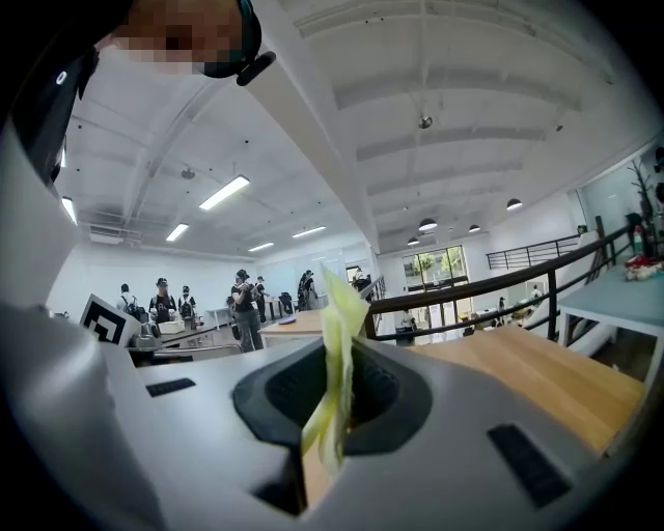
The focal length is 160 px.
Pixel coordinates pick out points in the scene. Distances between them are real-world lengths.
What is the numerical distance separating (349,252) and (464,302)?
18.834 ft

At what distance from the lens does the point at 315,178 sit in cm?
351.4

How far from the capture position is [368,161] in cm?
305.6

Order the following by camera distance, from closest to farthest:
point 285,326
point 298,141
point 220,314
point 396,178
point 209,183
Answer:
point 298,141, point 285,326, point 209,183, point 396,178, point 220,314

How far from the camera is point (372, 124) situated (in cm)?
215.6

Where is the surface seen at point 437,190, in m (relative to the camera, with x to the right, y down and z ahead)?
(3.046, -2.268, 4.157)

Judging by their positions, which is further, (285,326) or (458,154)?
(458,154)

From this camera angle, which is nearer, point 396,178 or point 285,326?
point 285,326

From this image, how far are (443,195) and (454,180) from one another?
2.742ft

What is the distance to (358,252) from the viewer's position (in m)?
5.618

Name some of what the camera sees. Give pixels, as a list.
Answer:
- thin folded yellow cloth (337, 342)

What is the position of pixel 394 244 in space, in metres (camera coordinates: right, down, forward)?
(2.266, -0.775, 6.158)

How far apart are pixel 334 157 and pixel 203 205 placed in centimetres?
247.8

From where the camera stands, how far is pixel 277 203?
424.6cm

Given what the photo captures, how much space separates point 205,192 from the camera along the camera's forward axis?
284.4cm

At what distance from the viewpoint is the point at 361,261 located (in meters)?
5.556

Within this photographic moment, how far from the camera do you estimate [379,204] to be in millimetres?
4853

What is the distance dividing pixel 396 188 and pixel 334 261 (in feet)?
10.333
